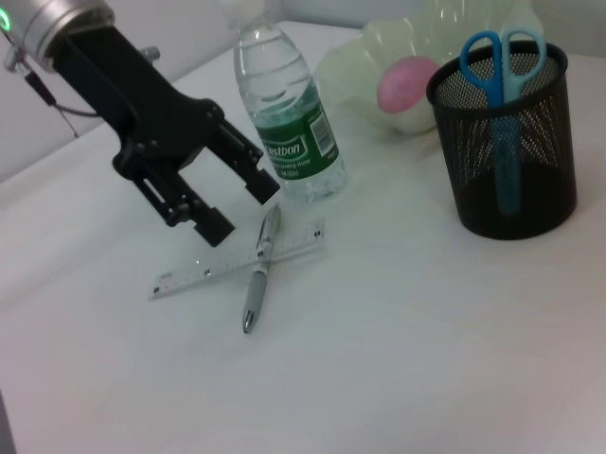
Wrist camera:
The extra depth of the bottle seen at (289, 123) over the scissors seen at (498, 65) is 84mm.
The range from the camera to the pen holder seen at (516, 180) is 353mm.
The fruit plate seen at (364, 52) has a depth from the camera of 616mm.
